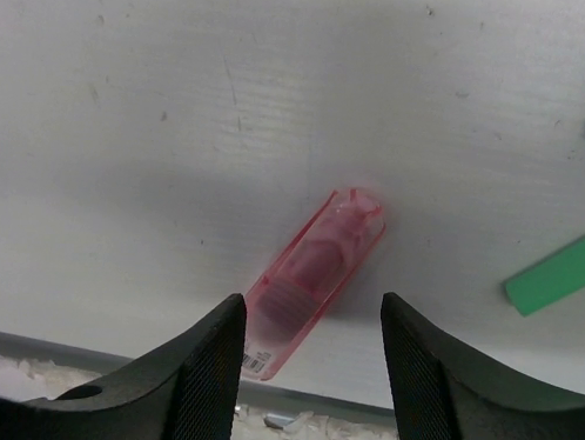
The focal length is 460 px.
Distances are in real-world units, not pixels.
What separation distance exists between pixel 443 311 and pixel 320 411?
6.9 cm

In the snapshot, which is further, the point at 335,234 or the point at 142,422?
the point at 335,234

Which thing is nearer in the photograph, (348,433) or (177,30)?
(177,30)

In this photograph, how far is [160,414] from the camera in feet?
0.226

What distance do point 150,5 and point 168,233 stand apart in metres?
0.073

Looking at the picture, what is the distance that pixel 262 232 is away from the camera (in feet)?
0.521

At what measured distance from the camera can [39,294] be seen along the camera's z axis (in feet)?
0.639

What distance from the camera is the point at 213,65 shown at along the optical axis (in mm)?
139

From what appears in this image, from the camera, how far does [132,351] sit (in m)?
0.197

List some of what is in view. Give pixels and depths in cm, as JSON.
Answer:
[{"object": "metal edge strip", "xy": [46, 351], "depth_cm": 20.7}, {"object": "pink highlighter", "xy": [314, 282], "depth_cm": 15.0}]

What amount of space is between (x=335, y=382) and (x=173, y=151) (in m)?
0.106

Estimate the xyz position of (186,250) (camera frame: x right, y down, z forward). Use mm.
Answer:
(-38, 11, 169)

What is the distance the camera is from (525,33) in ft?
0.385

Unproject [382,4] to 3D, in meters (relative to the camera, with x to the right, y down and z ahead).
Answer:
(0.024, -0.057, 0.122)

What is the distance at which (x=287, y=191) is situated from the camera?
15.1 centimetres

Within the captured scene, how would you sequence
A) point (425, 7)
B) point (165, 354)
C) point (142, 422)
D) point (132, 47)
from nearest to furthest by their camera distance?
point (142, 422)
point (165, 354)
point (425, 7)
point (132, 47)

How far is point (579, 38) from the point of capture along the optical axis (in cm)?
11.5

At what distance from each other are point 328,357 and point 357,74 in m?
0.103
